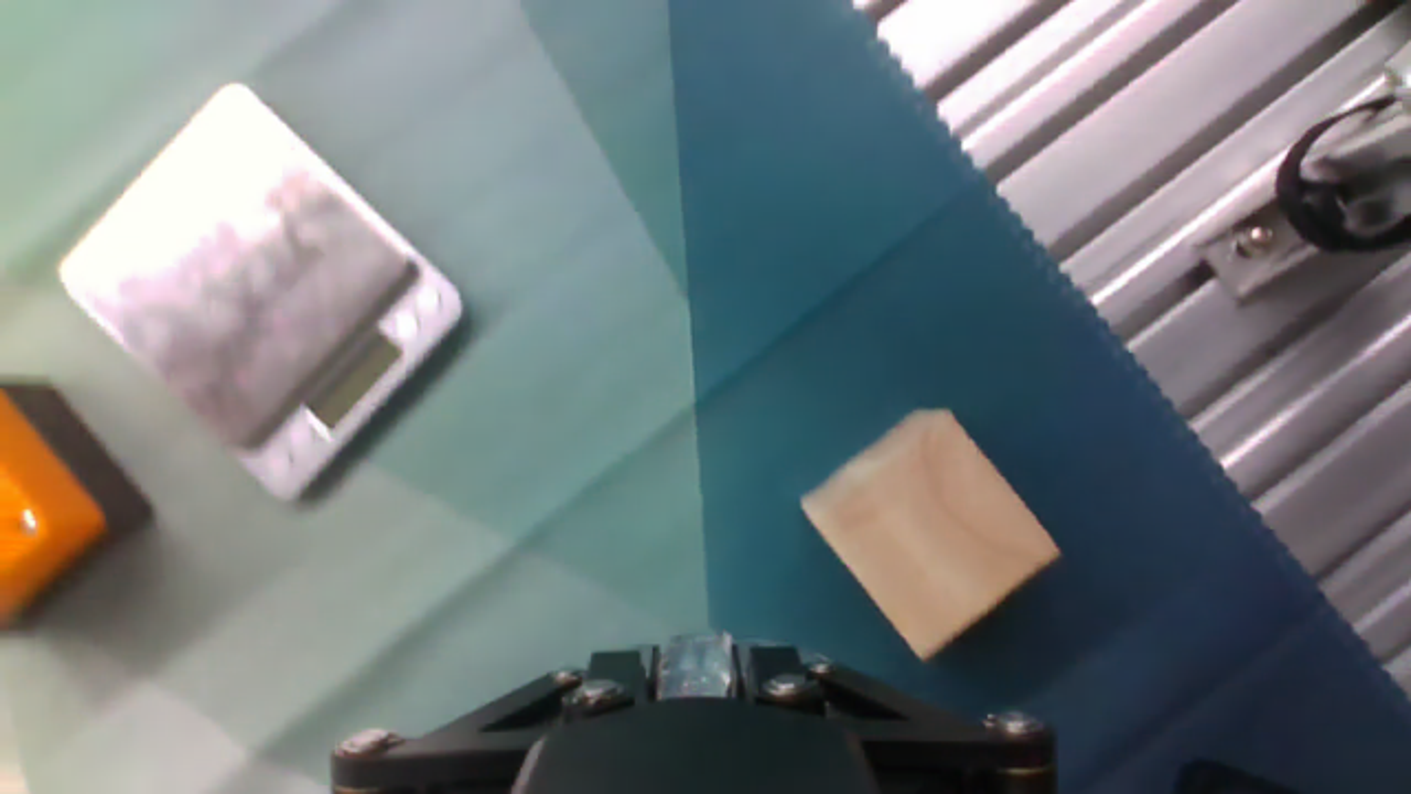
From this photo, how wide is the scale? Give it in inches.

5.2

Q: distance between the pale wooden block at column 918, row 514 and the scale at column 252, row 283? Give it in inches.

10.4

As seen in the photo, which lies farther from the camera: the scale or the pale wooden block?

scale

